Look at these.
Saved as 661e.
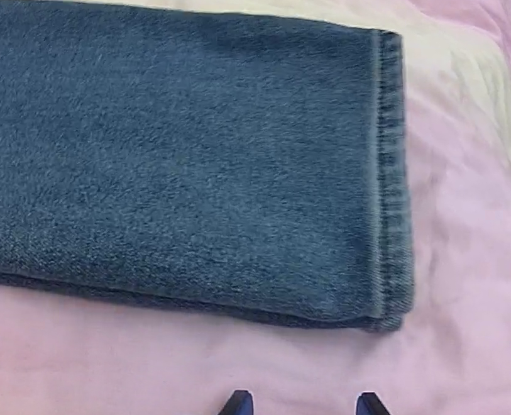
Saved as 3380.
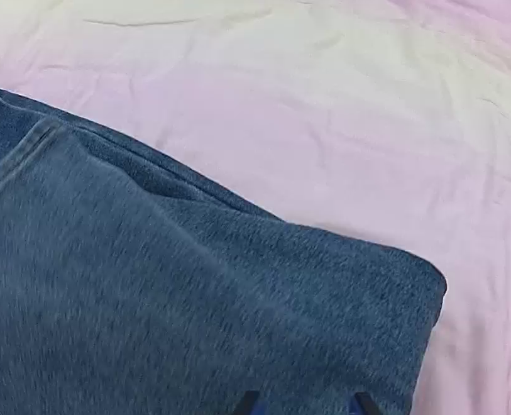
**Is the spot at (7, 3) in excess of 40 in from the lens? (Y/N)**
N

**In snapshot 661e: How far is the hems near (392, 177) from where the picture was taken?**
8.4 in

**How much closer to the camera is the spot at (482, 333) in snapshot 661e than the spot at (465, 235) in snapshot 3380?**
3.4 in

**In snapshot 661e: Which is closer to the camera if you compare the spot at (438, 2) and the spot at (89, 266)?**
The spot at (89, 266)

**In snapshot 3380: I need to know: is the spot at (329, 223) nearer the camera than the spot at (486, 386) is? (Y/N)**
N

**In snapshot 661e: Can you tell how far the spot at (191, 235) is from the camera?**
7.4 in

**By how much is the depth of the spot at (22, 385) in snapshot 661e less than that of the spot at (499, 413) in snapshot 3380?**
2.0 in

